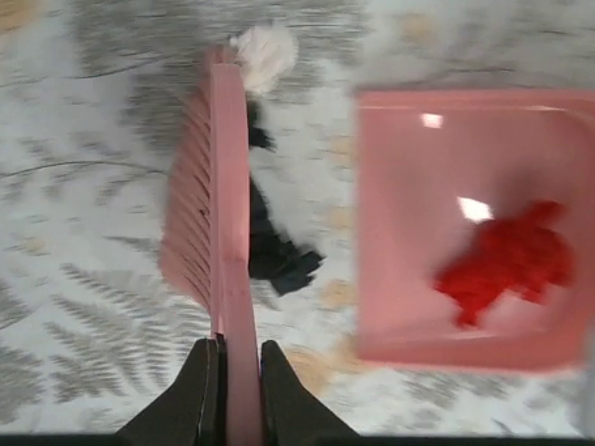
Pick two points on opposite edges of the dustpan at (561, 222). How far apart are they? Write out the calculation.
Actual span ≈ 14.6 cm
Edges: (561, 367), (562, 91)
Span in the image = √((562 − 561)² + (367 − 91)²) = 276 px
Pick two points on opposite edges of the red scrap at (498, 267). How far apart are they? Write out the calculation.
Actual span ≈ 6.4 cm
Edges: (438, 291), (565, 242)
Span in the image = √((565 − 438)² + (291 − 242)²) = 136 px
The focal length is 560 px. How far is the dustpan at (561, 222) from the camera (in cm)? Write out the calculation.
Distance = focal length × actual span ÷ span in the image = 560 × 14.6 ÷ 276 = 29.6 cm
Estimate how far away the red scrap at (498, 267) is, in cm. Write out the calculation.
Distance = focal length × actual span ÷ span in the image = 560 × 6.4 ÷ 136 = 26.4 cm
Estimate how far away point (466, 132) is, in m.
0.268
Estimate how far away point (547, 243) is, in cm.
27.2
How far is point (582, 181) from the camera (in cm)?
27.5
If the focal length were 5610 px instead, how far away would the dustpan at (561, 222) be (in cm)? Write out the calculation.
Distance = focal length × actual span ÷ span in the image = 5610 × 14.6 ÷ 276 = 296.8 cm
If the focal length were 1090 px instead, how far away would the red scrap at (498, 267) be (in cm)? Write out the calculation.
Distance = focal length × actual span ÷ span in the image = 1090 × 6.4 ÷ 136 = 51.3 cm
